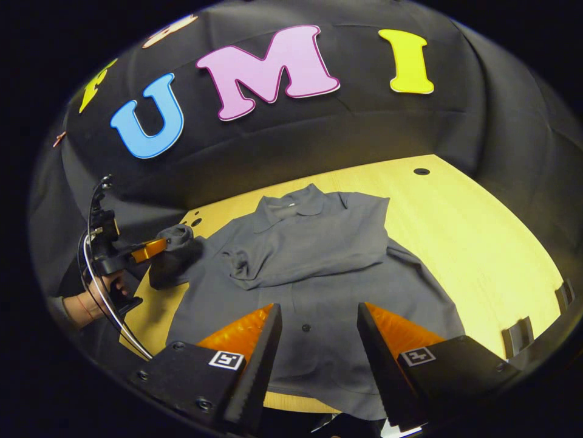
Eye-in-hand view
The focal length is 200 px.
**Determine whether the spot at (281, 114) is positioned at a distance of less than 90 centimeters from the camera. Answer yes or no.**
Yes

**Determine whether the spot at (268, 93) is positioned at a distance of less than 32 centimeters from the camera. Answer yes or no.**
No

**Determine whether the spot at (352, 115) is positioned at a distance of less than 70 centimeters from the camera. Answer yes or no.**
Yes

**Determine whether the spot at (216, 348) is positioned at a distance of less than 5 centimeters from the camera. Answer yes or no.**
No

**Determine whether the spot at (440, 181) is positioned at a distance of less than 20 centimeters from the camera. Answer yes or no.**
No

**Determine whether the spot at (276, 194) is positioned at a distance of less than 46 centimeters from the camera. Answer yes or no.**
No

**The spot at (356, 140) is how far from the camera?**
56.6 centimeters

